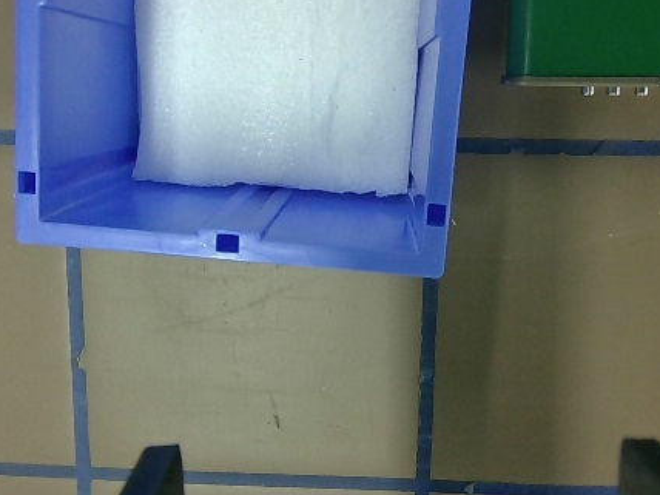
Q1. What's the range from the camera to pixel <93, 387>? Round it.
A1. That's 0.51m.

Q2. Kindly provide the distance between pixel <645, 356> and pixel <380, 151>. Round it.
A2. Best guess: 0.23m.

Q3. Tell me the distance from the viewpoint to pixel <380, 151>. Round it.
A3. Maybe 0.42m.

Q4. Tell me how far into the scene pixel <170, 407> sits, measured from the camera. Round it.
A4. Estimated at 0.51m.

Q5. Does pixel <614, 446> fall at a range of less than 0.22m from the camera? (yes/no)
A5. no

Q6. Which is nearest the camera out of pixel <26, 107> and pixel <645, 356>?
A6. Pixel <26, 107>, it seems.

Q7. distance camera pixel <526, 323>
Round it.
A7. Depth: 0.48m.

